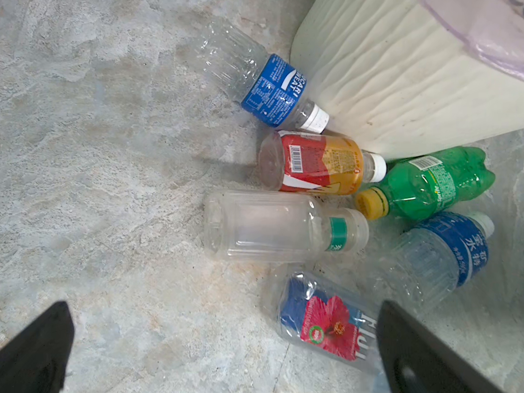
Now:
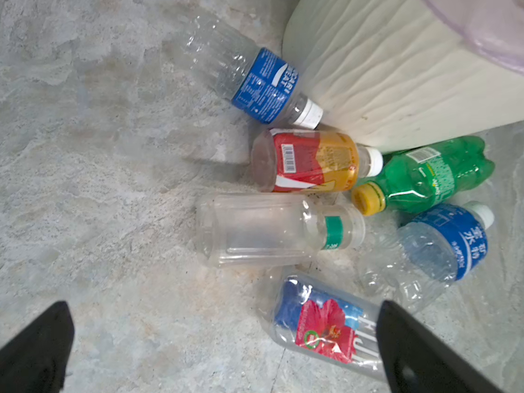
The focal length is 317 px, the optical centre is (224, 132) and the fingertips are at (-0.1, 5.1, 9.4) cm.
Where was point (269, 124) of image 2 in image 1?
[277, 126]
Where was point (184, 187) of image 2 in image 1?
[193, 184]
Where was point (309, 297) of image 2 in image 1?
[315, 293]
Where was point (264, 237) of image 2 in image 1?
[270, 235]
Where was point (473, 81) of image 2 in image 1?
[474, 86]
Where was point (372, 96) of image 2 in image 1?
[377, 101]
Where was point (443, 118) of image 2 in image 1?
[445, 124]
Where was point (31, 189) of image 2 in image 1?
[46, 178]
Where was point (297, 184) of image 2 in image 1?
[303, 184]
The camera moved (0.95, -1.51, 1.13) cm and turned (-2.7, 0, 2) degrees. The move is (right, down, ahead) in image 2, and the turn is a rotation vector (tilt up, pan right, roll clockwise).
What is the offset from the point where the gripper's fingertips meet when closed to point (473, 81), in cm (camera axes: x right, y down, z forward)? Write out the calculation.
In image 1: (474, 86)
Lens distortion: small
Without the rotation = (474, 86) rotated by (2.7, 0, -2) degrees = (474, 62)
Shift in y = 62 - 81 = -19 px
Pixels from centre = 62 - 132 = -70 px
Depth = (focal length * move down - pixels from centre * move ahead) / shift = (317 * (-1.51) - (-70) * 1.13) / (-19) = (-478.67 - (-79.1)) / (-19) = -399.57 / (-19) = 21.0 cm
Right of the camera: about 16.5 cm
Down from the camera: about -3.2 cm
From the fingertips = (right, down, depth) - fingertips = (16.5, -3.2, 21.0) - (-0.1, 5.1, 9.4) = (16.6, -8.3, 11.6) cm
Between the fingers? no
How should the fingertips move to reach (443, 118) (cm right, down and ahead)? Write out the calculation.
In image 1: (445, 124)
Lens distortion: small
Without the rotation = (445, 124) rotated by (2.7, 0, -2) degrees = (445, 101)
Shift in y = 101 - 118 = -17 px
Pixels from centre = 101 - 132 = -31 px
Depth = (focal length * move down - pixels from centre * move ahead) / shift = (317 * (-1.51) - (-31) * 1.13) / (-17) = (-478.67 - (-35.03)) / (-17) = -443.64 / (-17) = 26.1 cm
Right of the camera = (x - centre x) * depth / focal length = (443 - 224) * 26.1 / 317 = 18.0 cm
Down from the camera = (y - centre y) * depth / focal length = (118 - 132) * 26.1 / 317 = -1.2 cm
From the fingertips = (right, down, depth) - fingertips = (18.0, -1.2, 26.1) - (-0.1, 5.1, 9.4) = (18.1, -6.3, 16.7) cm
Between the fingers? no
